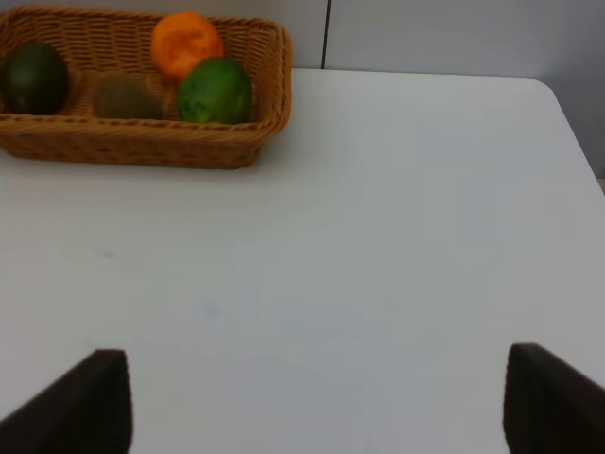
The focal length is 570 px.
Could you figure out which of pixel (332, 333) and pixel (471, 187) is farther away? pixel (471, 187)
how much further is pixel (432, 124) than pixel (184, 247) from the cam 0.131 metres
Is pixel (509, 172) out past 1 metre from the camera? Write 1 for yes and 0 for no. 0
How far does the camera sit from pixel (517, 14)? 0.619 metres
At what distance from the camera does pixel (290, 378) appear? 0.404 metres
